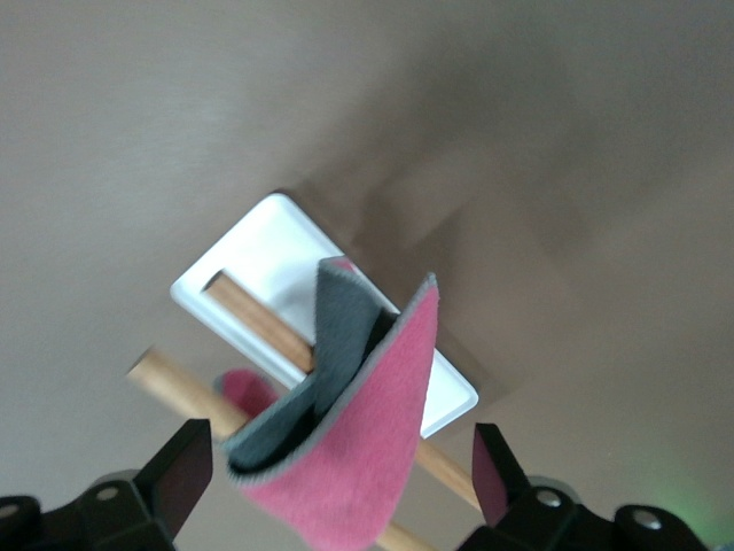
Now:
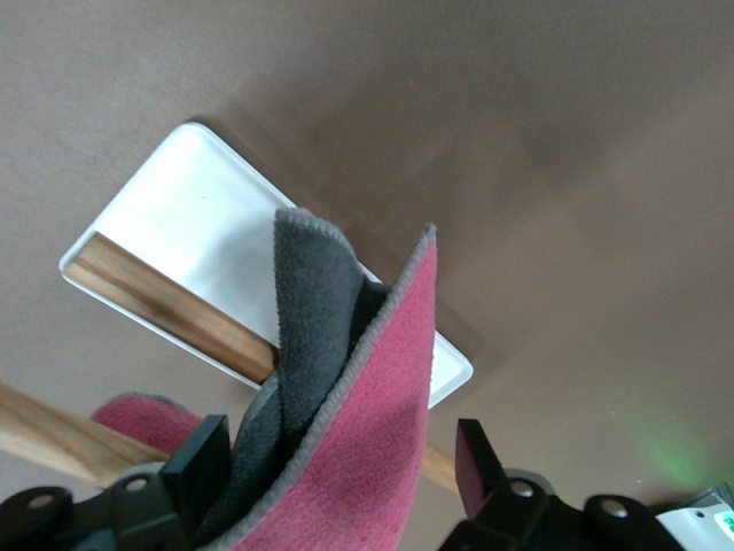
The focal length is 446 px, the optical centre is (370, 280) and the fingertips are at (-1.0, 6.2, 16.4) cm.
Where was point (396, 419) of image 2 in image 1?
[394, 414]
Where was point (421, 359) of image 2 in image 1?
[416, 372]
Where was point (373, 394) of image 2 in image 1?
[377, 393]
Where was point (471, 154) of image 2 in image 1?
[476, 221]
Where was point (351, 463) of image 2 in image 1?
[358, 440]
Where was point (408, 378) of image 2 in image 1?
[405, 385]
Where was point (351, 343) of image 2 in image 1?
[364, 356]
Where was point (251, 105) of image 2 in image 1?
[318, 183]
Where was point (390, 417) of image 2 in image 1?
[390, 411]
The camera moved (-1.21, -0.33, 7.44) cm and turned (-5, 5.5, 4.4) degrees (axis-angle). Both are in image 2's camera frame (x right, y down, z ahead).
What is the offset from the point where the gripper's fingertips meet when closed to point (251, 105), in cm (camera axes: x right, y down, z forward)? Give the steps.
Same point in image 1: (318, 183)
Lens distortion: small
Corrected for the turn = (318, 183) rotated by (5, -5.5, -4.4) degrees = (263, 145)
Disparity in y = 145 − 105 = 40 px
Pixels from centre = 145 − 280 = -135 px
Depth = (focal length × move down − pixels from centre × move ahead) ÷ disparity = (446 × (-0.33) − (-135) × 7.44) ÷ 40 = (-147.18 − (-1004.4)) ÷ 40 = 857.22 ÷ 40 = 21.4 cm
Right of the camera = (x − centre x) × depth ÷ focal length = (251 − 370) × 21.4 ÷ 446 = -5.7 cm
Down from the camera = (y − centre y) × depth ÷ focal length = (105 − 280) × 21.4 ÷ 446 = -8.4 cm
Offset = (right, down, depth) − fingertips = (-5.7, -8.4, 21.4) − (-1.0, 6.2, 16.4) = (-4.7, -14.6, 5.0) cm
Would closing now pinch that exact spot? no
